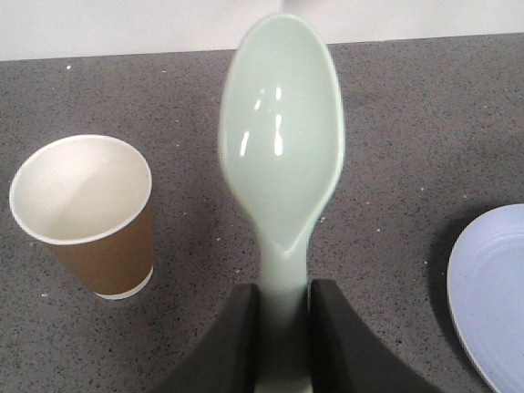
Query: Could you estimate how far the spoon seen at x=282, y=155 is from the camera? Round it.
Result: Depth: 12 cm.
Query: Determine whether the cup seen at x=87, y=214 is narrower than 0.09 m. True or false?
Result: false
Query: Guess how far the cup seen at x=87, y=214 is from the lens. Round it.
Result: Maybe 35 cm.
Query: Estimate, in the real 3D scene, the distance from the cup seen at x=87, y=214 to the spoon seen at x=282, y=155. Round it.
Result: Around 28 cm.
